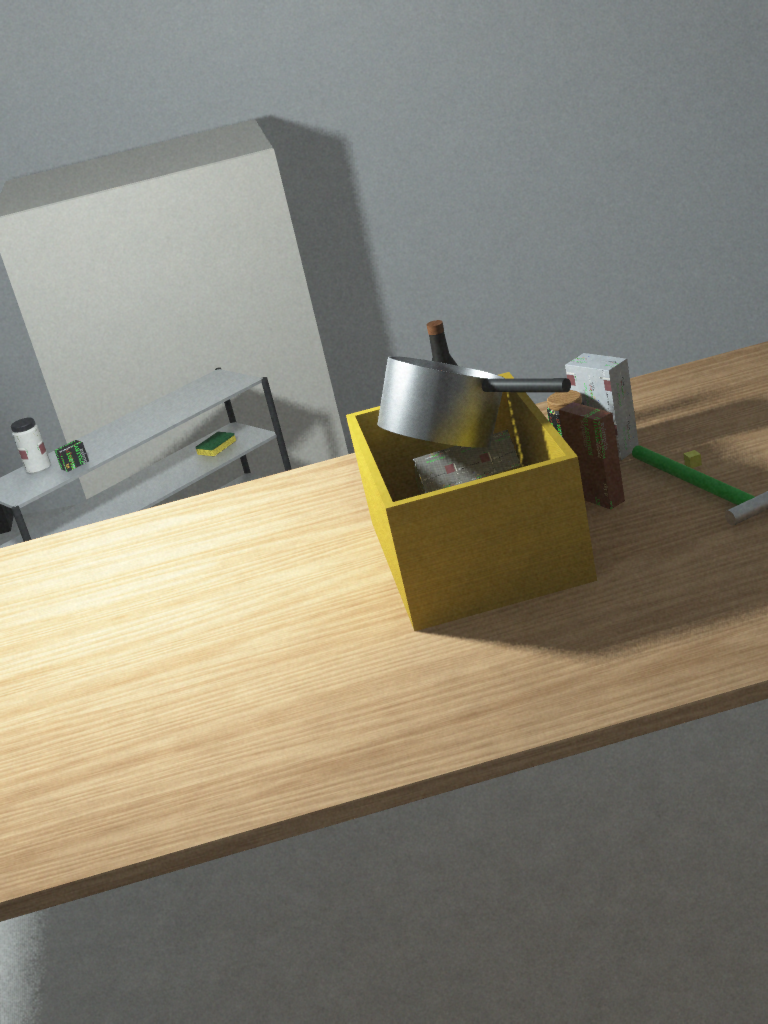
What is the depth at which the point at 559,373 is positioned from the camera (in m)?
4.902

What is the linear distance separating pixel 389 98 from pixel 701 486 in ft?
8.695

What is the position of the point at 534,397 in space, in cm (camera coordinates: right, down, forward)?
(56.8, -43.2, 494.8)

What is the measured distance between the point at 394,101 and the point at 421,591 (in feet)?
9.431

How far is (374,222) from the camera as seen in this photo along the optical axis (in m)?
4.653

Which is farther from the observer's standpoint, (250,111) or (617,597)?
(250,111)

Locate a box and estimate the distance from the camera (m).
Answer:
(594,452), 2.232 m

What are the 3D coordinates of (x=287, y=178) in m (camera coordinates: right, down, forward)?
(-0.337, -1.166, 4.587)

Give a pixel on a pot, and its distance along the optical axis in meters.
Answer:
(449, 400), 2.106 meters

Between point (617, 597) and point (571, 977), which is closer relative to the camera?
point (617, 597)

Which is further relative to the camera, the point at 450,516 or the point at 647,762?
the point at 647,762

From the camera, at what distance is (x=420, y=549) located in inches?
78.39

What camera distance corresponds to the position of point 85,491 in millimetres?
4063

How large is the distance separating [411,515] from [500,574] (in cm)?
18.1

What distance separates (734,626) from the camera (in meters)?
1.883

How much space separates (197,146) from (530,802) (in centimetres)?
222.8

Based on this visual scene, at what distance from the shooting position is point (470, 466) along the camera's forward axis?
2236mm

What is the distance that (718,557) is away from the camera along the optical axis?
6.744 ft

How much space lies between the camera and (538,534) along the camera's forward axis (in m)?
2.016
